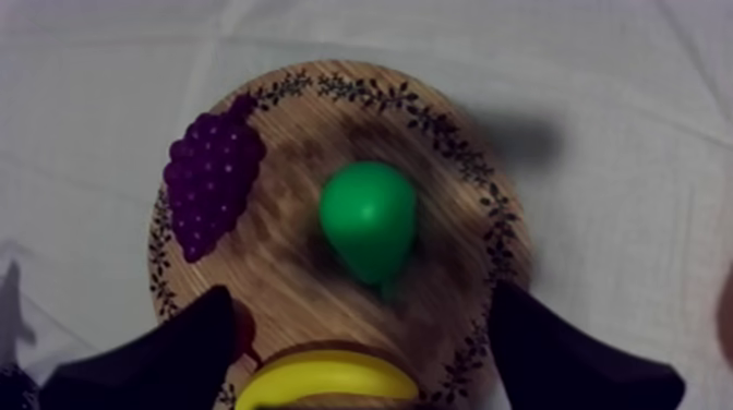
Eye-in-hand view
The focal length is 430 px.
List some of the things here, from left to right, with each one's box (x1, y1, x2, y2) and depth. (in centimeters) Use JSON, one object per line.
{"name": "round wooden board", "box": [148, 61, 530, 408], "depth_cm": 30.9}
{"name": "purple toy grapes", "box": [164, 95, 266, 263], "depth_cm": 27.3}
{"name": "yellow toy banana", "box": [236, 350, 418, 410], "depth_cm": 26.4}
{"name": "green toy pear", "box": [320, 161, 417, 299], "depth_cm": 24.1}

